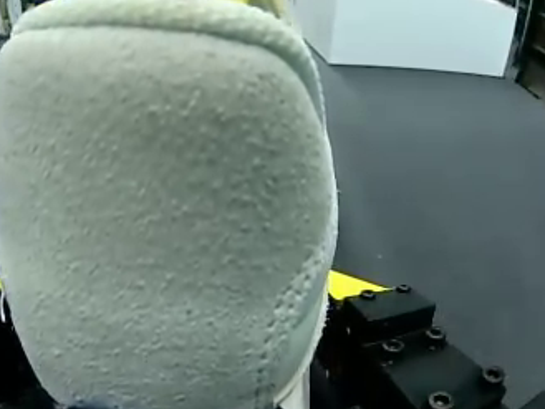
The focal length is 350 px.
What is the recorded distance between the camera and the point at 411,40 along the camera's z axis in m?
0.34

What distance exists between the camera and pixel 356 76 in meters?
0.33

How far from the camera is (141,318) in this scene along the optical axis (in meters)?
0.05

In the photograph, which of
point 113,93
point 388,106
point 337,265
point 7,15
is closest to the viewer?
point 113,93

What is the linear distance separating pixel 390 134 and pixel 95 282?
23.8 cm

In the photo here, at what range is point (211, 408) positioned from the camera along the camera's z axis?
0.06m

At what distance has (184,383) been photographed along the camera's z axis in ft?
0.19

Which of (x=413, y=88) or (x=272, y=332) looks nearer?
(x=272, y=332)

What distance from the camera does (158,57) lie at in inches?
1.78

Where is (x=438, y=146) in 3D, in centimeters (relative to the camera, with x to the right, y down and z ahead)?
(12.8, -3.7, 24.4)

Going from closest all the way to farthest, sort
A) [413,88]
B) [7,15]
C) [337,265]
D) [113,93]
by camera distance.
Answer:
[113,93], [337,265], [413,88], [7,15]

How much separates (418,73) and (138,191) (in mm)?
388

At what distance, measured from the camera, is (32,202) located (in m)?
0.05

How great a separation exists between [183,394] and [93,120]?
5.2cm

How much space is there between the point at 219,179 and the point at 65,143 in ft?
0.08

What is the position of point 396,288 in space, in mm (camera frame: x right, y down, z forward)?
(36, 25, 94)

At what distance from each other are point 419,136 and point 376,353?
21.5 cm

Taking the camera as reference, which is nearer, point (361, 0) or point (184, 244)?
point (184, 244)

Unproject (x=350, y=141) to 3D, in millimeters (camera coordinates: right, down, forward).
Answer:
(55, -41, 237)

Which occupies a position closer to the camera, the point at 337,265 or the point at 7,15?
the point at 337,265

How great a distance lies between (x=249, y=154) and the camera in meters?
0.05

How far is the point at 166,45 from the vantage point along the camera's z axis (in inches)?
1.79

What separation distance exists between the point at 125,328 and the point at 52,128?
3.5 centimetres
